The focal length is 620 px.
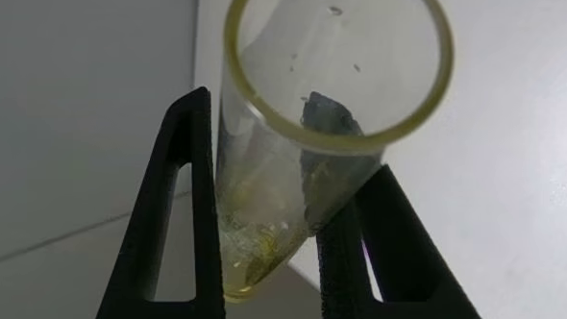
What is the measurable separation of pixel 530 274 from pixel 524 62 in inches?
4.97

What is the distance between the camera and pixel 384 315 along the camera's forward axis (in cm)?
8.2

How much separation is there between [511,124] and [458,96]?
0.035 metres

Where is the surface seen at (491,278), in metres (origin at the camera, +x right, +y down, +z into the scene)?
(0.128, 0.074, 0.410)

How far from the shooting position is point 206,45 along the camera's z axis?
56.8 centimetres

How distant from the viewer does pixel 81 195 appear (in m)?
0.568

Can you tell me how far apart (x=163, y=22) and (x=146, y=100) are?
0.248 feet

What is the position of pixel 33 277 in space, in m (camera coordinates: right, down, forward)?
(-0.239, 0.113, 0.571)

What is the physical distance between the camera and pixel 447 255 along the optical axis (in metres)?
0.430

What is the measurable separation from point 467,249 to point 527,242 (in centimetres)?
4.2

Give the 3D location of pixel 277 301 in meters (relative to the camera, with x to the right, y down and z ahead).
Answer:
(-0.012, 0.204, 0.913)

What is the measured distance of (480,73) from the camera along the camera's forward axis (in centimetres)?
37.1

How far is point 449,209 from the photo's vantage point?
417mm

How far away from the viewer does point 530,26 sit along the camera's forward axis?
34.2 centimetres

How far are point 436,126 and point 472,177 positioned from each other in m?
0.038

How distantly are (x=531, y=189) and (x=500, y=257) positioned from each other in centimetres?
5.2

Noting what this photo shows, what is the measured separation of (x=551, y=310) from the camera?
386 mm

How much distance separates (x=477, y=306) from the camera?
424mm
